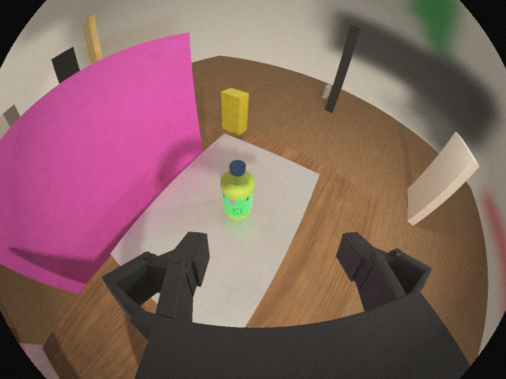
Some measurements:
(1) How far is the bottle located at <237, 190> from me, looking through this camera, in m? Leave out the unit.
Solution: 0.324
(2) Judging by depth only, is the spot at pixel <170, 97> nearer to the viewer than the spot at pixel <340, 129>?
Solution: Yes
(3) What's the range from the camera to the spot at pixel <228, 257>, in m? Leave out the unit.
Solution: 0.355
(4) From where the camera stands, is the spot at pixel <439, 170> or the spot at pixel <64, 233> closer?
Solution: spot at pixel <64, 233>
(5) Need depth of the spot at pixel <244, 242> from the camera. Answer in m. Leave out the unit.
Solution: 0.380
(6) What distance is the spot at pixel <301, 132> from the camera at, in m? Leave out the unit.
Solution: 2.029
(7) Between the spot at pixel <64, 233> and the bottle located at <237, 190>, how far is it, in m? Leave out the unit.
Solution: 0.760
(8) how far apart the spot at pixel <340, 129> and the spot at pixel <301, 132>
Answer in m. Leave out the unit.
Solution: 0.735
